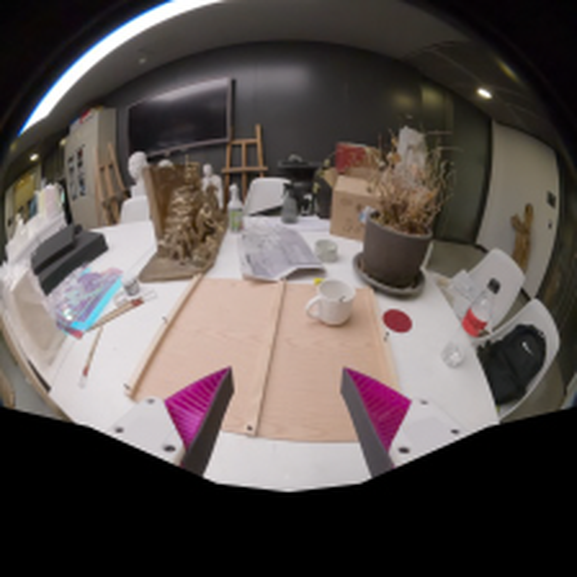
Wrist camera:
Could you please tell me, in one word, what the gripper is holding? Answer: Nothing
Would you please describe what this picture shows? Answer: A fisheye view shows an open gripper with magenta pads over a white table with a wooden board, a white mug, a potted dry plant, a sculpture and various art supplies in a studio-like room.
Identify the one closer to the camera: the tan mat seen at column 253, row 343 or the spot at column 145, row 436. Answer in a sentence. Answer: Measured from the camera, the closer of the tan mat seen at column 253, row 343 and the spot at column 145, row 436 is the spot at column 145, row 436.
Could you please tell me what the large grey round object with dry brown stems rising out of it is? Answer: It is a plant pot holding a dried-out plant.
